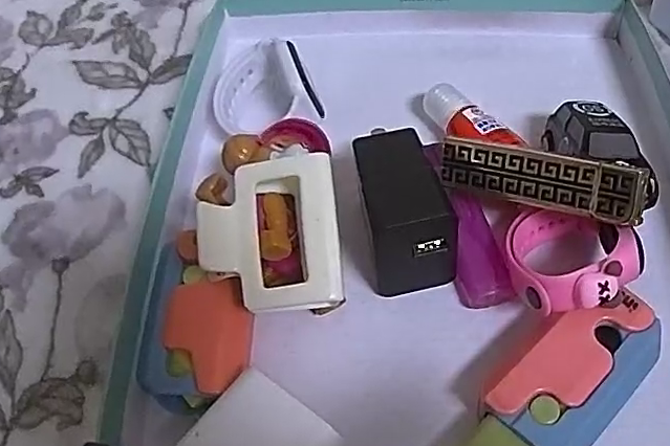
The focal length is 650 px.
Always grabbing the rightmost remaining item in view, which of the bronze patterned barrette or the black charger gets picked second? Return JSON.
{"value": "the black charger"}
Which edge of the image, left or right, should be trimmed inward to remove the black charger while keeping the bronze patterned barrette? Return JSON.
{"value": "left"}
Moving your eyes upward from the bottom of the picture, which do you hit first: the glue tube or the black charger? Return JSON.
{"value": "the black charger"}
